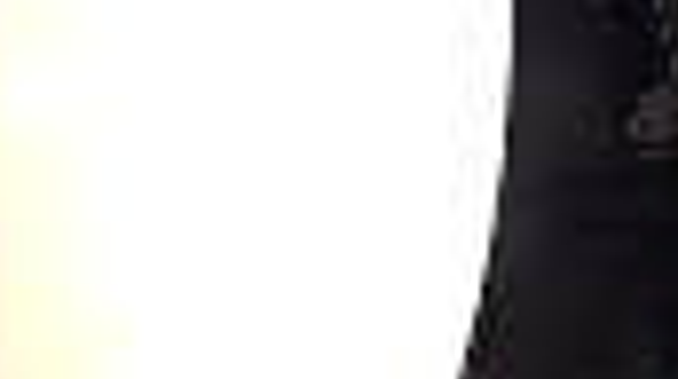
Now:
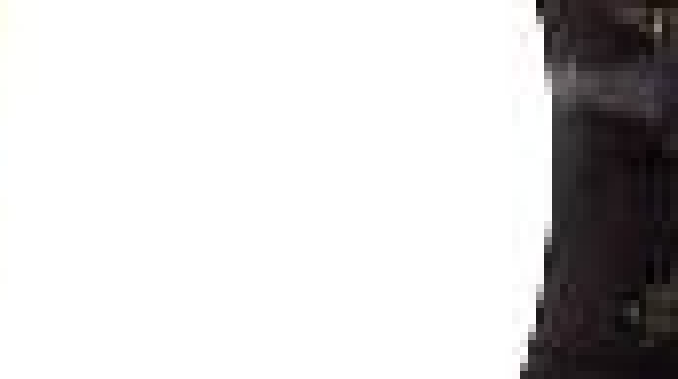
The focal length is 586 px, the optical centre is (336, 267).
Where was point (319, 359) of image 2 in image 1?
[19, 58]
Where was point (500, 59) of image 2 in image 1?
out of view
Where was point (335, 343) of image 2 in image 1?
[52, 20]
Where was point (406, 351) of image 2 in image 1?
[237, 30]
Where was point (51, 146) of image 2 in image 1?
out of view
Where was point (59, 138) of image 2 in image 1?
out of view
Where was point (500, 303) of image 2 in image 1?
out of view
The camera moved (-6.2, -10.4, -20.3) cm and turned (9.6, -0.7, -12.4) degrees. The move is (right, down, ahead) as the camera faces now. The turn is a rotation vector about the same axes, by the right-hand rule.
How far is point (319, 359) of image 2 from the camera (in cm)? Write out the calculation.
In image 1: (19, 58)
Lens distortion: too large to triangulate
Depth ≈ 35.3 cm
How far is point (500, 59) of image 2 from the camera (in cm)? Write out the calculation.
In image 1: out of view, so can't triangulate
Depth ≈ 43.0 cm
